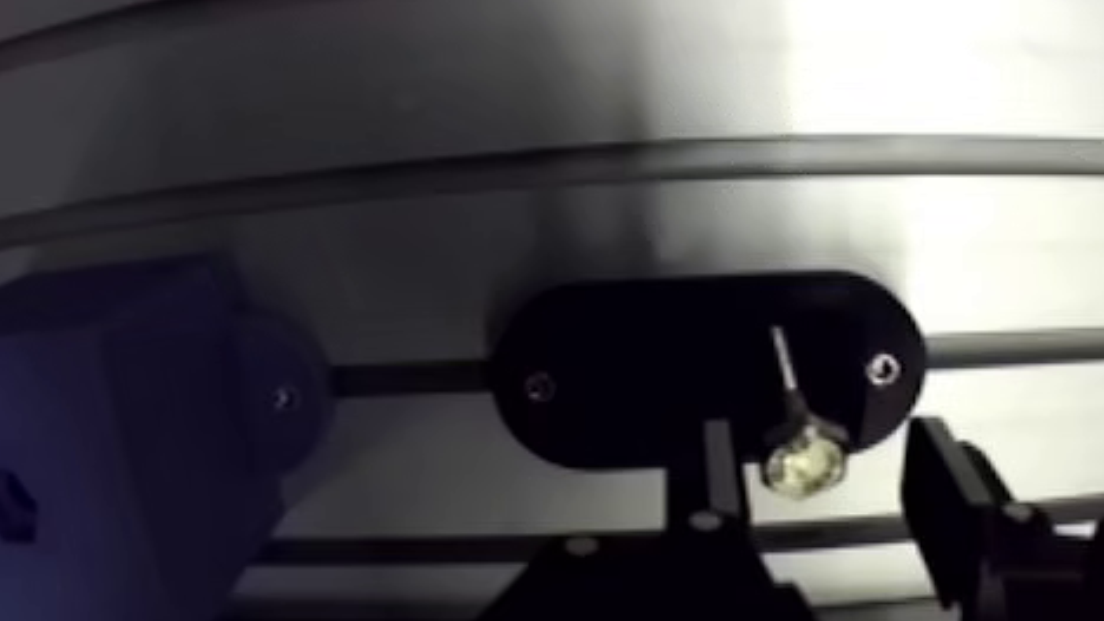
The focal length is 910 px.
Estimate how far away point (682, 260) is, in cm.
21.4
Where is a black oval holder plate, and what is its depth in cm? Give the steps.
Position in the image: (635, 357)
Endpoints: (489, 382), (925, 358)
Apparent size = √((925 - 489)² + (382 - 358)²) = 437 px
Actual size ≈ 10.4 cm
Depth = focal length × actual size / apparent size = 910 × 10.4 / 437 = 21.7 cm
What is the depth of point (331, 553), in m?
0.244
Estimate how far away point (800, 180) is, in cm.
20.8
